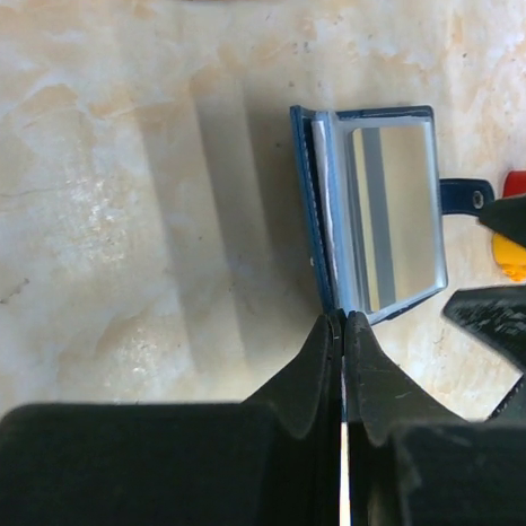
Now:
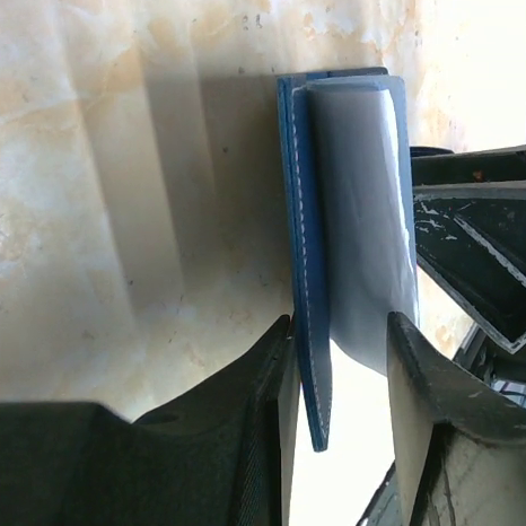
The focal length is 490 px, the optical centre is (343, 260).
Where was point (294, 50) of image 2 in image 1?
[338, 69]
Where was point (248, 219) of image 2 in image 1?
[298, 202]
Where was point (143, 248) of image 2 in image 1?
[210, 214]
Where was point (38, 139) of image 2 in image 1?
[139, 127]
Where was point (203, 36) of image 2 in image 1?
[260, 59]
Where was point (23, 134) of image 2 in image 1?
[129, 123]
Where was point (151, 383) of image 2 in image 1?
[214, 320]
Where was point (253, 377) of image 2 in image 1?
on the gripper
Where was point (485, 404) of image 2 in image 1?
on the gripper
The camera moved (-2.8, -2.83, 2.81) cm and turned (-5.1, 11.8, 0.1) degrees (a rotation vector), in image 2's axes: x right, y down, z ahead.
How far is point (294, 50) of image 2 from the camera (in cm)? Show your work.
Same point in image 1: (338, 69)
Lens distortion: small
Corrected for the turn = (338, 69) rotated by (5.1, -11.8, -0.1) degrees = (233, 11)
Parallax in x = 233 - 294 = -61 px
Pixels from centre = 233 - 343 = -110 px
Depth = (focal length * move right - pixels from centre * move ahead) / parallax = (490 * (-2.8) - (-110) * 2.81) / (-61) = (-1372 - (-309.1)) / (-61) = -1062.9 / (-61) = 17.4 cm
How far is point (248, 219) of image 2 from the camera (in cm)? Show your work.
Same point in image 1: (298, 202)
Lens distortion: small
Corrected for the turn = (298, 202) rotated by (5.1, -11.8, -0.1) degrees = (191, 154)
Parallax in y = 154 - 219 = -65 px
Pixels from centre = 154 - 260 = -106 px
Depth = (focal length * move down - pixels from centre * move ahead) / parallax = (490 * (-2.83) - (-106) * 2.81) / (-65) = (-1386.7 - (-297.86)) / (-65) = -1088.84 / (-65) = 16.8 cm
